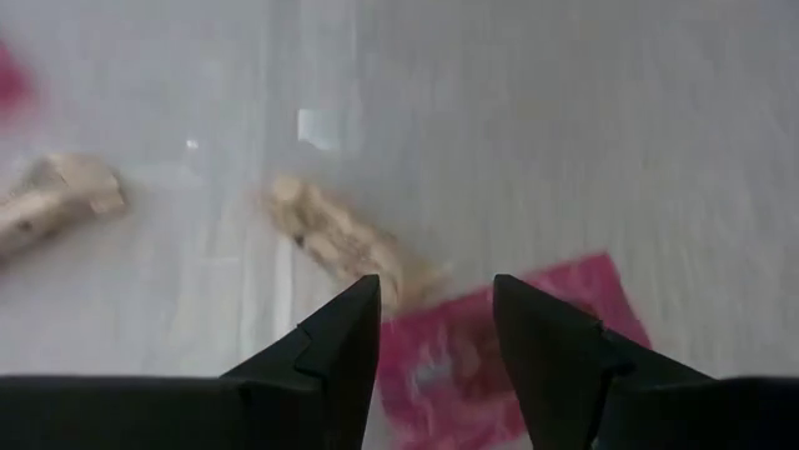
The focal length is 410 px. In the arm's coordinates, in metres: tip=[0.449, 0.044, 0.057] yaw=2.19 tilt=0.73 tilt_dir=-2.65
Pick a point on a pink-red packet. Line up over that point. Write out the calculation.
Pink-red packet: at (451, 405)
Spot straight below the gripper: (414, 325)
Offset right in the picture ≈ 0.014 m
Offset up in the picture ≈ -0.028 m
Picture right, in the arm's axes = (cos(yaw), sin(yaw)) = (cos(2.19), sin(2.19)) = (-0.580, 0.814)
Picture up, in the arm's axes = (-sin(yaw), cos(yaw)) = (-0.814, -0.580)
Move = offset right · picture right + offset up · picture up = 0.014 · (-0.580, 0.814) + (-0.028) · (-0.814, -0.580) = (0.015, 0.028) m
New position = tip + move = (0.449, 0.044) + (0.015, 0.028) = (0.464, 0.072) m
Length of the move = √(0.015² + 0.028²) = 0.032 m
Lined up before the move (within 0.02 m)? 0.032 ≥ 0.02, so no
